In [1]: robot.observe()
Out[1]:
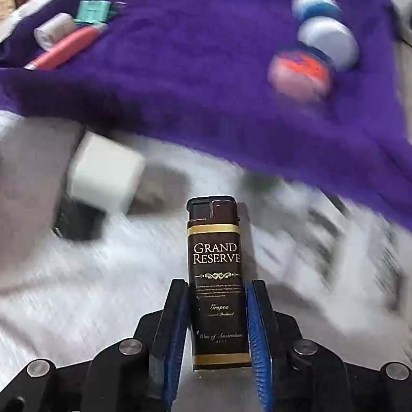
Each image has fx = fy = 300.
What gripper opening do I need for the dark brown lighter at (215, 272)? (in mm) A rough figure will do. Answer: 21 mm
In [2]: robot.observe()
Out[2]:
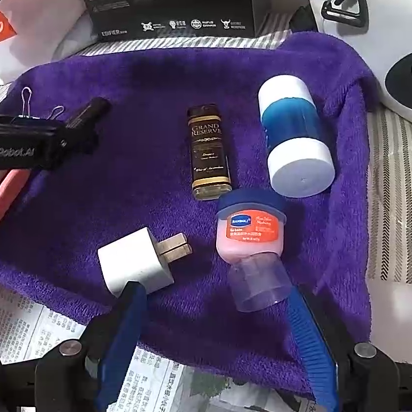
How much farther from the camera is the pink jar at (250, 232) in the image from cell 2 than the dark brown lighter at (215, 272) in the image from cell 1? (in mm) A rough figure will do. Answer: 24 mm
